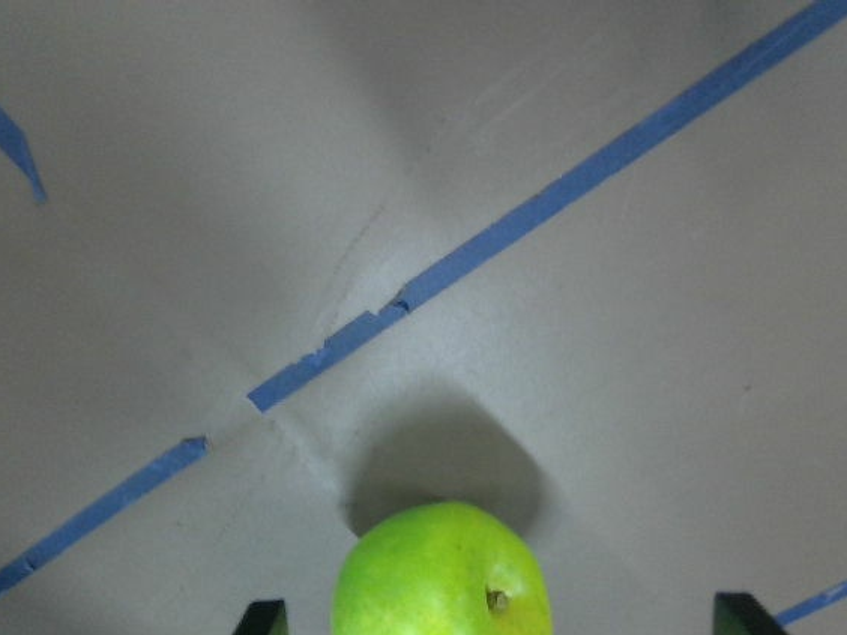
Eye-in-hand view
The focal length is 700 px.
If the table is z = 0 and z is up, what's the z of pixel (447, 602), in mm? about 59 mm
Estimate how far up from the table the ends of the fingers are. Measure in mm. about 116 mm
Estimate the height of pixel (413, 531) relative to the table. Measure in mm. about 37 mm
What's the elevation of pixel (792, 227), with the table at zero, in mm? about 0 mm
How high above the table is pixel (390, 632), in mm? about 61 mm
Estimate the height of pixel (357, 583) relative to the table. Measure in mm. about 44 mm
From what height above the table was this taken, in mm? about 232 mm
